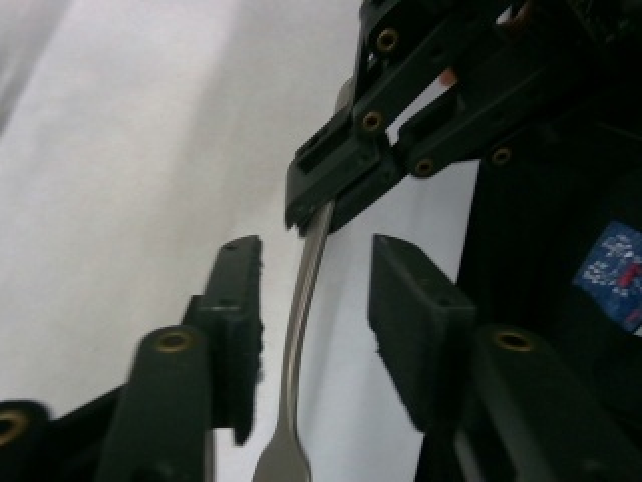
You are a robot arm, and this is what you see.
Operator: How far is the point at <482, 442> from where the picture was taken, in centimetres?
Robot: approx. 7 cm
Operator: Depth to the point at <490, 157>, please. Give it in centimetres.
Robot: approx. 14 cm
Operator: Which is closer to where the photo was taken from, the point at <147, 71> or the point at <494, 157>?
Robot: the point at <494, 157>
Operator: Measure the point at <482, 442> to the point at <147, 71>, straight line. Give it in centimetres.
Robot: approx. 21 cm
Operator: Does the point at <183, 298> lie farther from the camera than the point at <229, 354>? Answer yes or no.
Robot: yes
